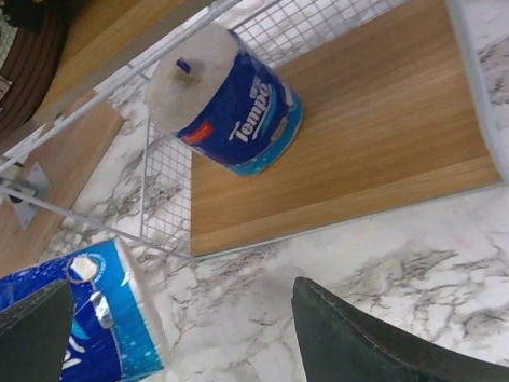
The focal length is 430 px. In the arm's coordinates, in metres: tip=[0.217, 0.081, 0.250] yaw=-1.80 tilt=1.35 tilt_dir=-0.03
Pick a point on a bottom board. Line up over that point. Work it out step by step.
Bottom board: pixel (390, 139)
Where the gripper would land: (401, 353)
Offset right in the image ≈ 0.030 m, ignoring height (the point only appears left of the landing spot because of the viewpoint)
Offset up in the image ≈ 0.168 m
Image right, in the arm's axes = (cos(yaw), sin(yaw)) = (cos(-1.80), sin(-1.80)) = (-0.227, -0.974)
Image up, in the arm's axes = (-sin(yaw), cos(yaw)) = (0.974, -0.227)
Move = offset right × image right + offset up × image up = 0.030 × (-0.227, -0.974) + 0.168 × (0.974, -0.227) = (0.157, -0.067) m
Goal = tip + move = (0.217, 0.081) + (0.157, -0.067) = (0.374, 0.014) m
Distance to move = √(0.157² + (-0.067)²) = 0.171 m
Lined up before the move (within 0.02 m)? 0.171 ≥ 0.02, so no
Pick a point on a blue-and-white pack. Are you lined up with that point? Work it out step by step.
Blue-and-white pack: pixel (117, 342)
Where the gripper would land: (401, 353)
Offset right in the image ≈ -0.126 m
Offset up in the image ≈ 0.002 m
Image right, in the arm's axes = (cos(yaw), sin(yaw)) = (cos(-1.80), sin(-1.80)) = (-0.227, -0.974)
Image up, in the arm's axes = (-sin(yaw), cos(yaw)) = (0.974, -0.227)
Move = offset right × image right + offset up × image up = -0.126 × (-0.227, -0.974) + 0.002 × (0.974, -0.227) = (0.031, 0.122) m
Goal = tip + move = (0.217, 0.081) + (0.031, 0.122) = (0.248, 0.203) m
Distance to move = √(0.031² + 0.122²) = 0.126 m
Lined up (within 0.02 m)? 0.126 ≥ 0.02, so no
